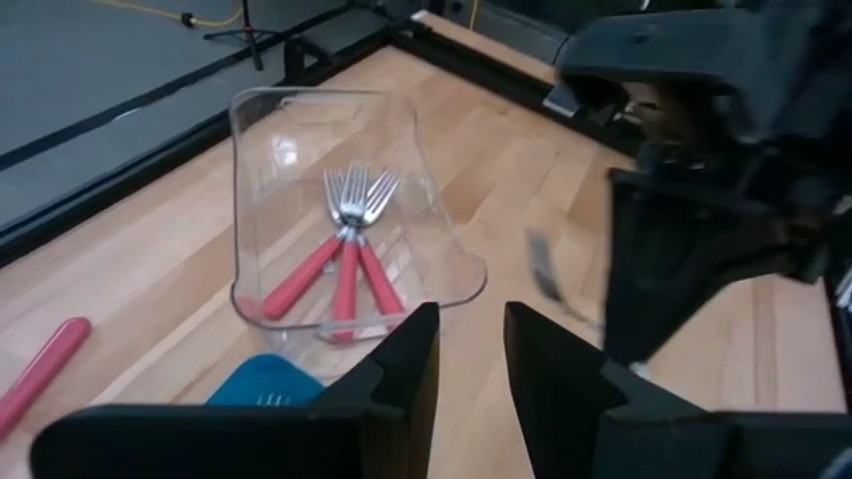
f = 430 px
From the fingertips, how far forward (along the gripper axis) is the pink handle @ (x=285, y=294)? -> about 9.3 in
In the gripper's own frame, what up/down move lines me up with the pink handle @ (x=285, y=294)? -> down 4.4 in
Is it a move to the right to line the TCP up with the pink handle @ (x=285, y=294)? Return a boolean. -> false
